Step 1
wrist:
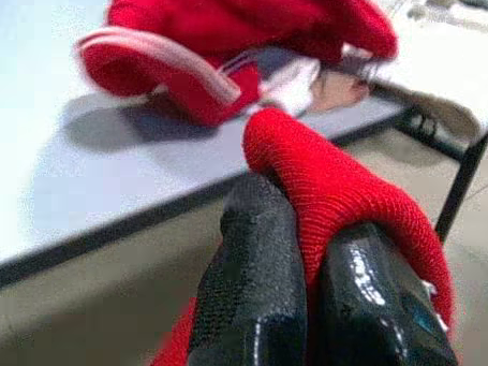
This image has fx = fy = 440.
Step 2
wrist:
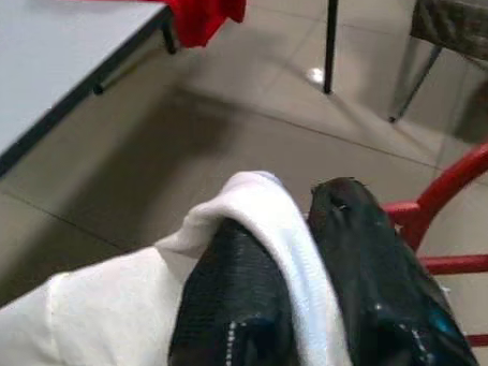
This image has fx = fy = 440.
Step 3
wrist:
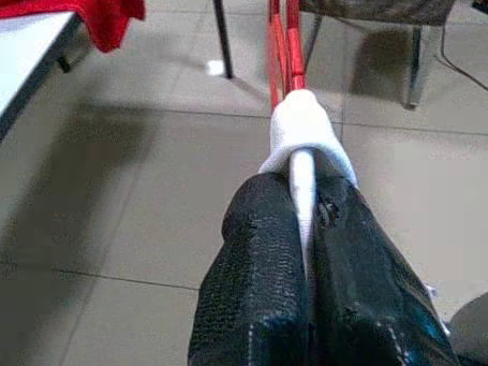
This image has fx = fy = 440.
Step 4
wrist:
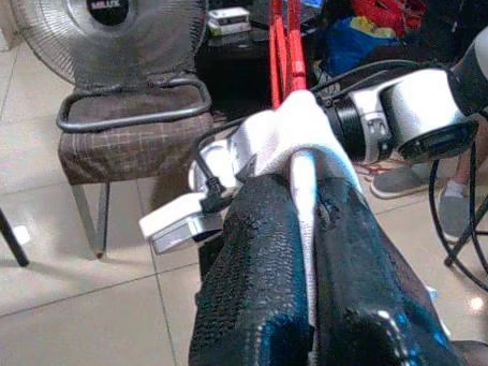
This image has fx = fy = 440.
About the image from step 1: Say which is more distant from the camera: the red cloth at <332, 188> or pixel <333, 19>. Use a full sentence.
Ranking the red cloth at <332, 188> and pixel <333, 19> by depth, the farther comes out as pixel <333, 19>.
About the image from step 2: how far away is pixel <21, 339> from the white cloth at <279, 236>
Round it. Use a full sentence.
distance from the white cloth at <279, 236> to pixel <21, 339> is roughly 11 cm
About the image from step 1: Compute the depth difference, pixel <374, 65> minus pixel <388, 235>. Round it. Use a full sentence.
How much farther pixel <374, 65> is than pixel <388, 235> from the camera: 32 cm.
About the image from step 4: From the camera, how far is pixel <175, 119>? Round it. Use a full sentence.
Relative to the camera, pixel <175, 119> sits at a depth of 117 cm.
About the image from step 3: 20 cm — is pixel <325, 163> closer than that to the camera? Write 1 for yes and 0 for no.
1
